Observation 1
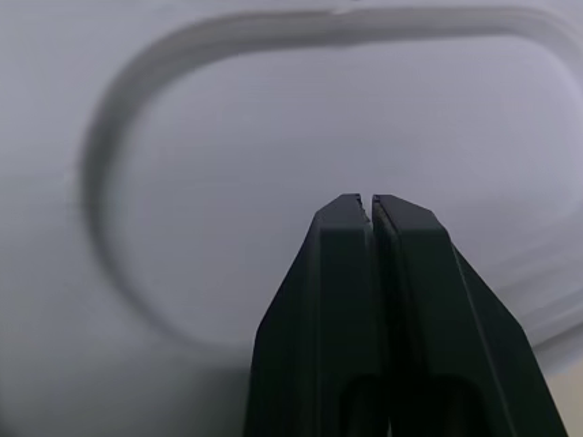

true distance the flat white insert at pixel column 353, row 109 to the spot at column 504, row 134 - 4 cm
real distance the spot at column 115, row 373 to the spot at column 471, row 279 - 5 cm
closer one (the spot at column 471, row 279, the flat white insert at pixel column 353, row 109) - The spot at column 471, row 279
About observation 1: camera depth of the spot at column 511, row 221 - 12 cm
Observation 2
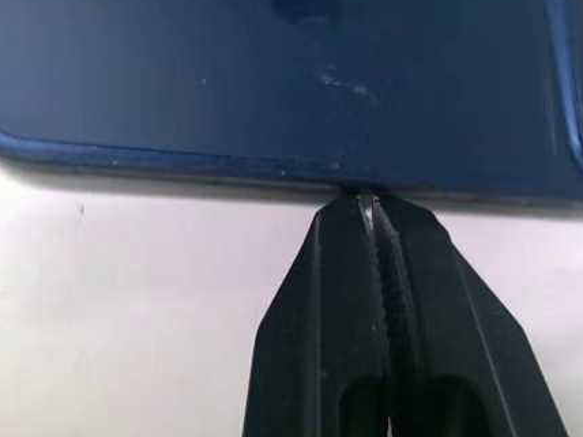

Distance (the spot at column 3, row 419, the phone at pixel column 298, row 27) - 8 cm
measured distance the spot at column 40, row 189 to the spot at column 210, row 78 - 3 cm
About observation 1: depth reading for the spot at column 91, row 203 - 9 cm
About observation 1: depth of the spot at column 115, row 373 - 8 cm
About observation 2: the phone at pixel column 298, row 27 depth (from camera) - 9 cm
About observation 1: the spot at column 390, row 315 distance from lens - 7 cm
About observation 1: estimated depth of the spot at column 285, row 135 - 10 cm
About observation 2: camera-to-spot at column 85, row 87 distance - 9 cm
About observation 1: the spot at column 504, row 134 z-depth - 12 cm
